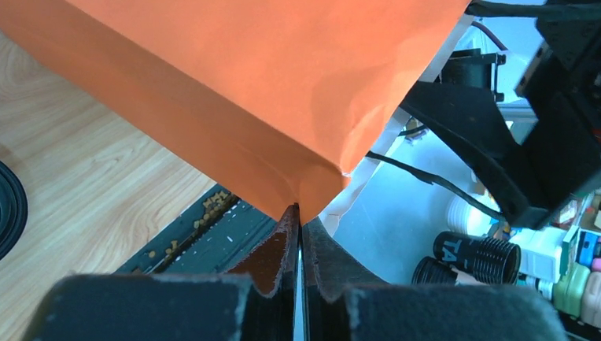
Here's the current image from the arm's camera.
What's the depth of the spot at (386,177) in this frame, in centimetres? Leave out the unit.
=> 56.3
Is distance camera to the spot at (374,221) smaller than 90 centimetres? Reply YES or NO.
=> YES
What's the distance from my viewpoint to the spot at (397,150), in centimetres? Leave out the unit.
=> 57.2
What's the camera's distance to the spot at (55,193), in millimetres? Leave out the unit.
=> 273
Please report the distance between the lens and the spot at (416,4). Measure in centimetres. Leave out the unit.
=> 10.8
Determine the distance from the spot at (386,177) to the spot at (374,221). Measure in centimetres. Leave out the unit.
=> 7.5
